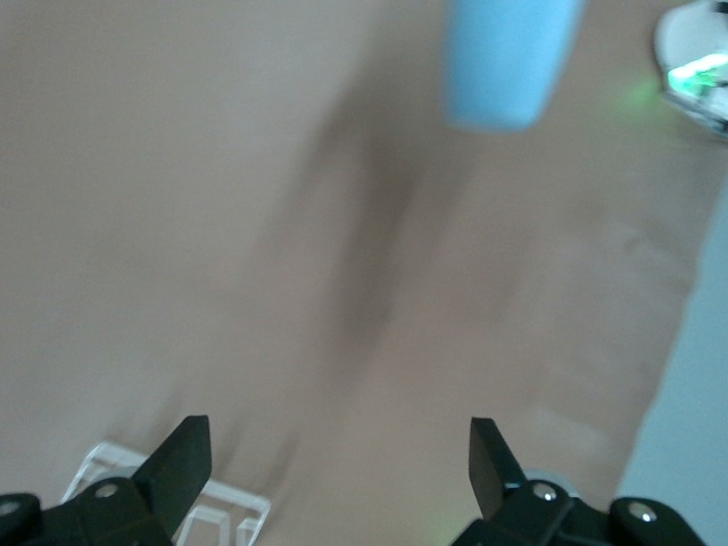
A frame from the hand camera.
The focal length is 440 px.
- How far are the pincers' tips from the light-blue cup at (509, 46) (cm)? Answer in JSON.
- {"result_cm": 29.7}
